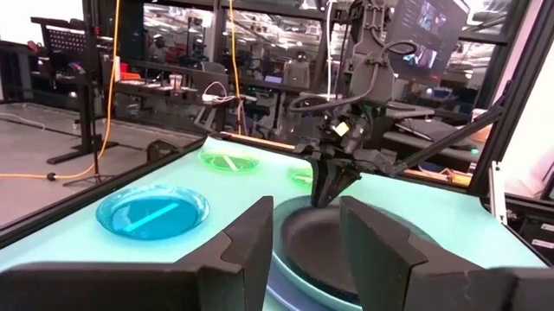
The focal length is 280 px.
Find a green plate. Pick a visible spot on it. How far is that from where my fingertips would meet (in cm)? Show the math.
Where the fingertips would meet: pixel (305, 207), depth ≈ 11.0 cm
Green plate: pixel (231, 161), depth ≈ 69.0 cm
Ahead = object depth - fingertip depth = 69.0 - 11.0 = 58.0 cm
Right of the fingertips ≈ -12.8 cm
Down from the fingertips ≈ -1.2 cm
Total distance = √(ahead² + right² + down²) = √(58.0² + (-12.8)² + (-1.2)²) = 59.4 cm
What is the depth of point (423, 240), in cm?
7.0
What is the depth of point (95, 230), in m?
0.37
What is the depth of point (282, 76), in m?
3.38
